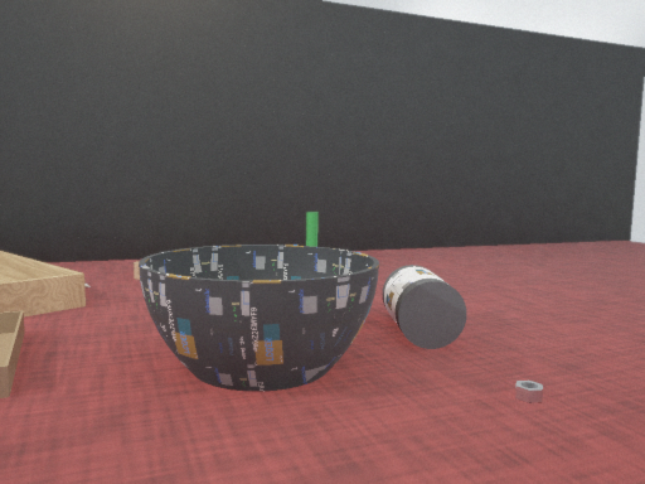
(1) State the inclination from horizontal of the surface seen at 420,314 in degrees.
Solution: 90
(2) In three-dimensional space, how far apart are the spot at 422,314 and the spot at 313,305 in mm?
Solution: 150
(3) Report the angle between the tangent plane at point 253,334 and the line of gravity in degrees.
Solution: 19
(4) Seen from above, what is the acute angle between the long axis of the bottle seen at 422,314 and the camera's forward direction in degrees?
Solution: 3
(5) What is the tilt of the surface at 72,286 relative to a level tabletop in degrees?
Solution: 90
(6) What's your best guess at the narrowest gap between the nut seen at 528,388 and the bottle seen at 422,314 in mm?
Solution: 92
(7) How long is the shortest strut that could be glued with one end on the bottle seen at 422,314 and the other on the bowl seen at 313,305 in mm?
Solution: 38
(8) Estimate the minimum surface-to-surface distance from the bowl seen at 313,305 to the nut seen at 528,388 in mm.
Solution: 106
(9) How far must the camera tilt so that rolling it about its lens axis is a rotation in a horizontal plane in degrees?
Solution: 83
